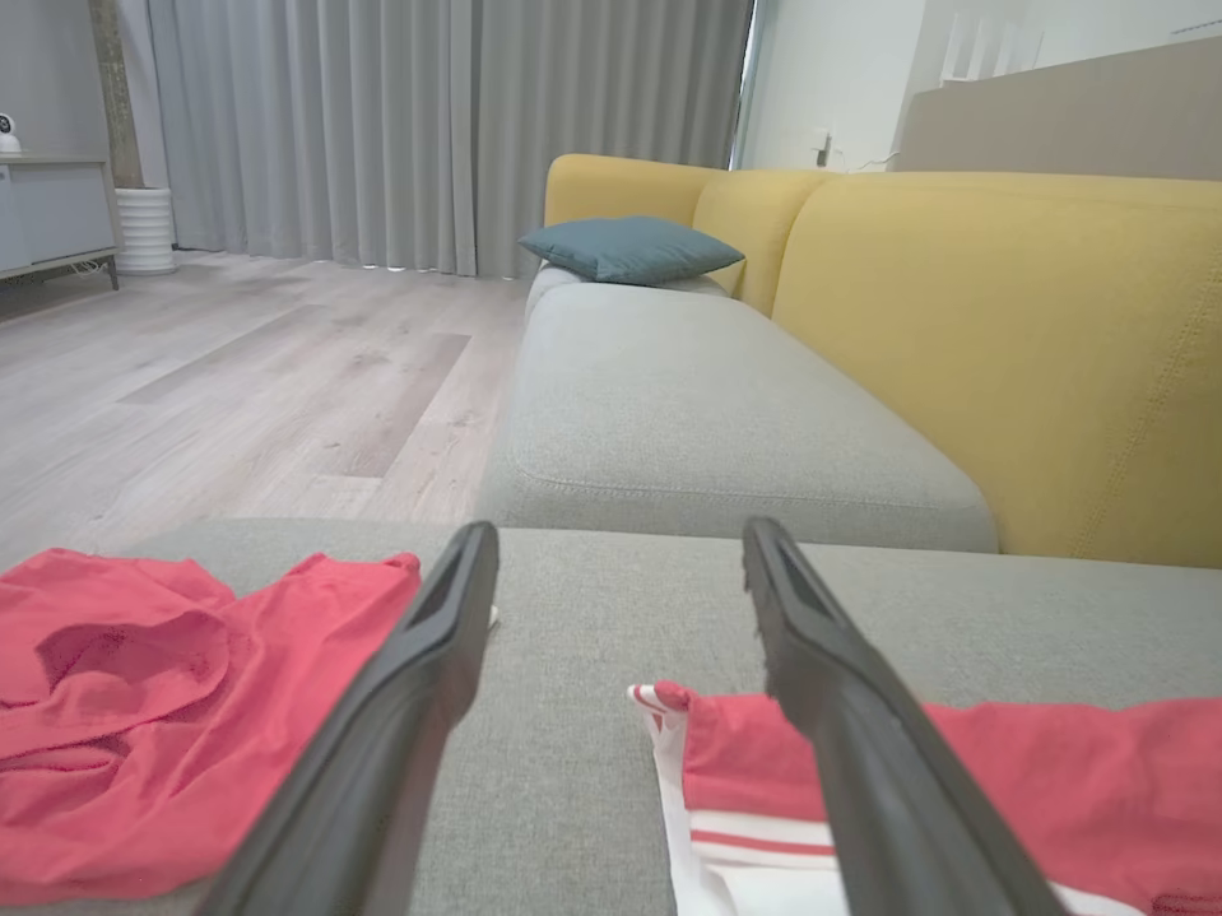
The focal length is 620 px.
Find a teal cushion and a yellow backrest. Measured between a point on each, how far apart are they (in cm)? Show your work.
Teal cushion: pixel (631, 246), depth ≈ 165.1 cm
Yellow backrest: pixel (1077, 343), depth ≈ 63.3 cm
Offset across the image ≈ 65.7 cm
Depth offset = 165.1 - 63.3 = 101.8 cm
Total distance = sqrt(offset across the image^2 + depth offset^2) = sqrt(65.7^2 + 101.8^2) = 121.2 cm
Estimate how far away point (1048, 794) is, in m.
0.24
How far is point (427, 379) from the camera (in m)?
1.86
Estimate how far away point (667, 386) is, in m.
0.80
